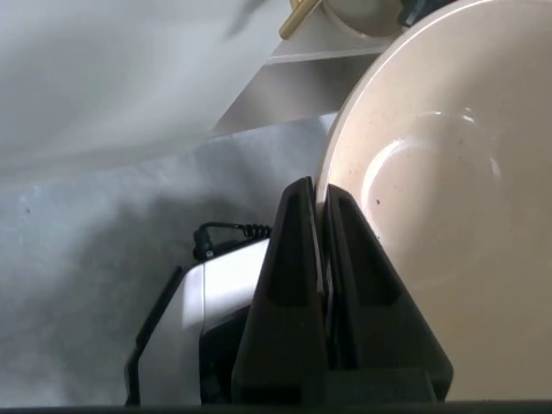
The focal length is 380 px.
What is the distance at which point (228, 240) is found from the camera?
0.61 m

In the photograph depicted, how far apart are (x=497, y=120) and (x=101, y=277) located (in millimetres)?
709

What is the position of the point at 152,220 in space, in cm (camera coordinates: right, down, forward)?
(-24.2, 2.6, 74.5)

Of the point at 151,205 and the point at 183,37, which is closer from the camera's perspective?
the point at 183,37

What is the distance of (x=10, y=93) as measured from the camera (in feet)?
0.87

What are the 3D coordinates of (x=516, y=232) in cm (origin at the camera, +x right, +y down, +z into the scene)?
(11.0, 1.2, 16.5)

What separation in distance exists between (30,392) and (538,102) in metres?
0.82

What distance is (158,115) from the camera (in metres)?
0.43

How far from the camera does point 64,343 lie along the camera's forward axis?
0.68m

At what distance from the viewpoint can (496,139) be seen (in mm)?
164

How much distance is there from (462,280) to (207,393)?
477mm

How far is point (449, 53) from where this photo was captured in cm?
13.4

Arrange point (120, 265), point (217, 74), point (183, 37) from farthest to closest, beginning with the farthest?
point (120, 265), point (217, 74), point (183, 37)

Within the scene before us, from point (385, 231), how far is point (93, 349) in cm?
70.2

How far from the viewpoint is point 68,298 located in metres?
0.68

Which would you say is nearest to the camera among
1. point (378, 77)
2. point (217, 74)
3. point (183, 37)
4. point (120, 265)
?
point (378, 77)

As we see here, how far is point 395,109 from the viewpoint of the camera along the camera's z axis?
15.0 centimetres

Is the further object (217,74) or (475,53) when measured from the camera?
(217,74)

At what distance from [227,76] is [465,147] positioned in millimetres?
285

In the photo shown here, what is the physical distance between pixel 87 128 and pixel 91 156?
4.58 inches

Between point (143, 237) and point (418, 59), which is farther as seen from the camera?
point (143, 237)

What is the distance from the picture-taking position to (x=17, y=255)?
0.65 meters

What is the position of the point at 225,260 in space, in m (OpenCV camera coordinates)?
(-0.074, 0.080, 0.565)
